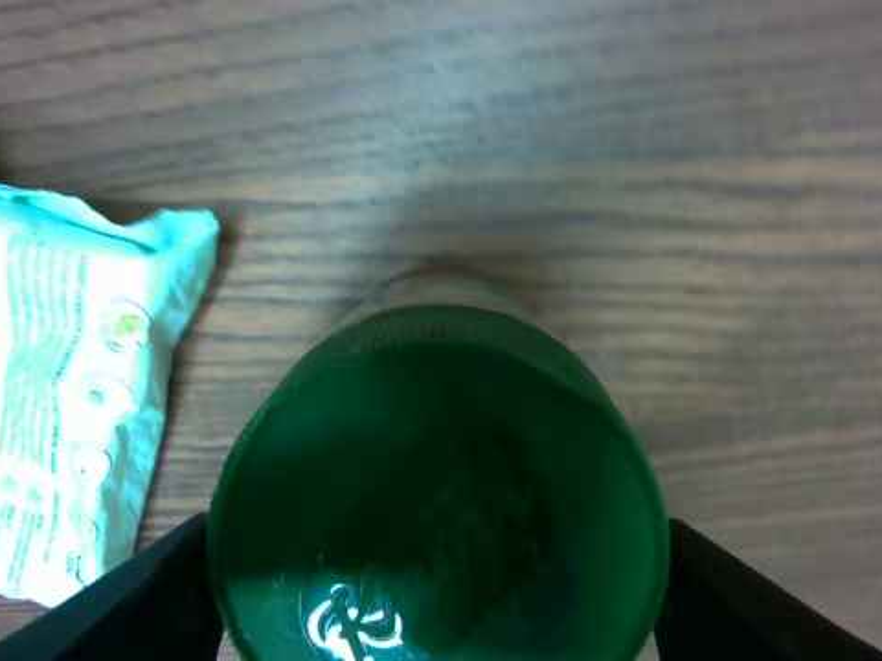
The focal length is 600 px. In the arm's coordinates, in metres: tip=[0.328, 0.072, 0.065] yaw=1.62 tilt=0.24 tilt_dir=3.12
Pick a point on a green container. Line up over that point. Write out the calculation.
Green container: pixel (438, 529)
Spot straight below the gripper: (442, 546)
Gap right in the picture: about -0.001 m
Gap up in the picture: about 0.012 m
Picture right, in the arm's axes = (cos(yaw), sin(yaw)) = (cos(1.62), sin(1.62)) = (-0.049, 0.999)
Picture up, in the arm's axes = (-sin(yaw), cos(yaw)) = (-0.999, -0.049)
Move = gap right * picture right + gap up * picture up = -0.001 * (-0.049, 0.999) + 0.012 * (-0.999, -0.049) = (-0.012, -0.002) m
Target = tip + move = (0.328, 0.072) + (-0.012, -0.002) = (0.316, 0.070) m
Distance to move = sqrt((-0.012)^2 + (-0.002)^2) = 0.012 m
Lined up before moving (within 0.02 m)? 0.012 < 0.02, so yes
